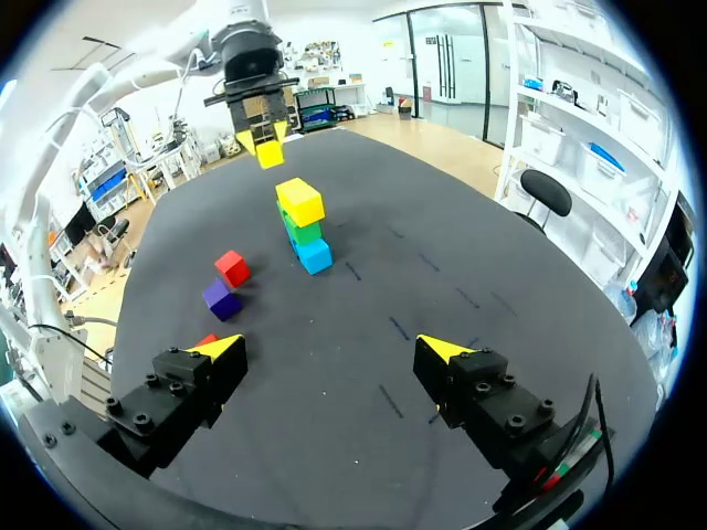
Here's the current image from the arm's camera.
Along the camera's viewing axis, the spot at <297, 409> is 16.6 cm out.
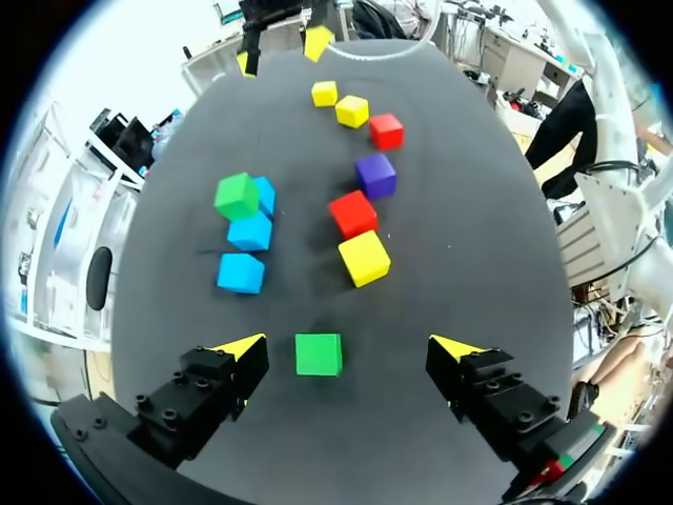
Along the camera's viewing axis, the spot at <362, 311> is 18.0 cm out.
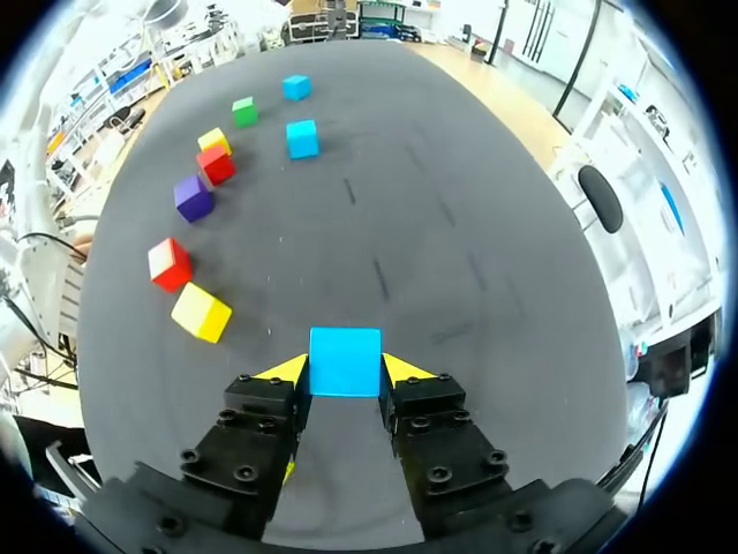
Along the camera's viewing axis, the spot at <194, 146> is 25.8 cm out.
